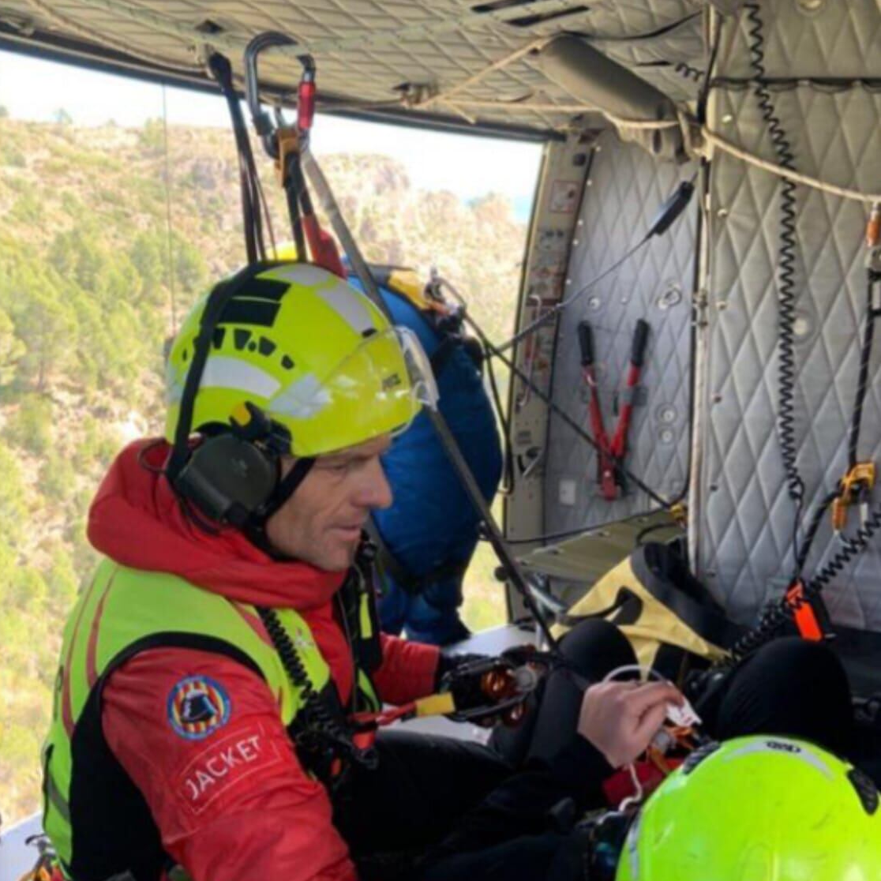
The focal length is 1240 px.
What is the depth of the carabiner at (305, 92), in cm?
260.2
